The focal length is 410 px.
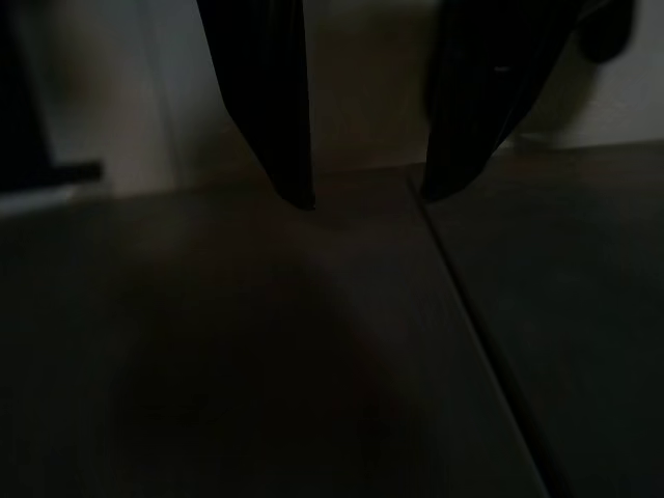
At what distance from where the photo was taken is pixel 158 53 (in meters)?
0.622

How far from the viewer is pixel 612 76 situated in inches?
22.14

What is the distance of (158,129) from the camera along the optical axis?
0.656 meters

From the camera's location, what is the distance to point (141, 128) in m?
0.660

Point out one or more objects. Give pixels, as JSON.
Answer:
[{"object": "tiled floor", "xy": [311, 364]}]

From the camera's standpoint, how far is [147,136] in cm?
66.3

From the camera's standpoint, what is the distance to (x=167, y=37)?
614 millimetres

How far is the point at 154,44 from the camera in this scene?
0.619 metres
